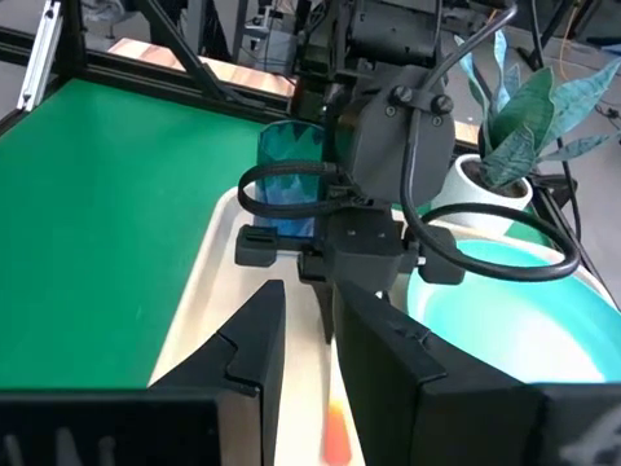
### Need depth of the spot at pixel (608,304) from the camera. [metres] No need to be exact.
Approximately 0.47 m.

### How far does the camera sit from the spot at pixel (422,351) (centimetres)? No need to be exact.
Approximately 7 cm.

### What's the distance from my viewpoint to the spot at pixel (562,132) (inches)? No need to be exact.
Approximately 19 in.

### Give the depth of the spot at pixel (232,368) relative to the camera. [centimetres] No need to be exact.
Approximately 6 cm.

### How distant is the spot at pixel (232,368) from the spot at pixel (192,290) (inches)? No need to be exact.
Approximately 13 in.

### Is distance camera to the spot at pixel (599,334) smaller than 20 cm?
No.

